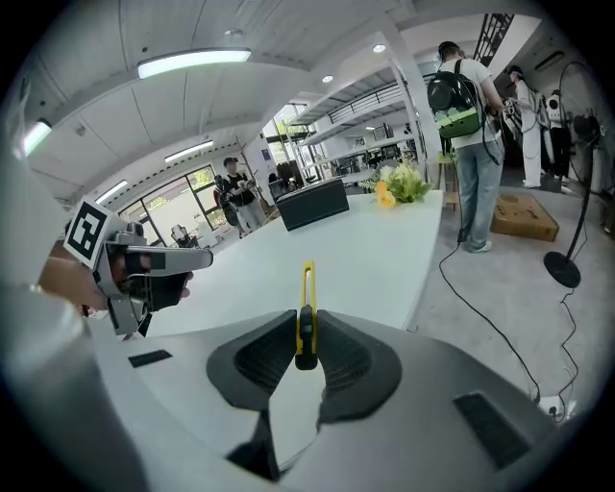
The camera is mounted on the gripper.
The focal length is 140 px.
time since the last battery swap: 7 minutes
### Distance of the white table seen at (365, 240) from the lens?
260 mm from the camera.

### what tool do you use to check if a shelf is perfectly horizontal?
a spirit level

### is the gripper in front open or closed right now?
it's closed on the thing it's holding.

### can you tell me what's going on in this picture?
a gripper holds up a slim yellow tool in front of a white table with a dark box and flowers on it, while a few people stand around a bright workshop-like room.

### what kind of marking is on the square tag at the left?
a blocky black and white pattern

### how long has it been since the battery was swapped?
it's been 7 minutes.

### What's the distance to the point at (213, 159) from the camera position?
Depth: 4065 mm.

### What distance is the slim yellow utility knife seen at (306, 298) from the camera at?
129 mm from the camera.

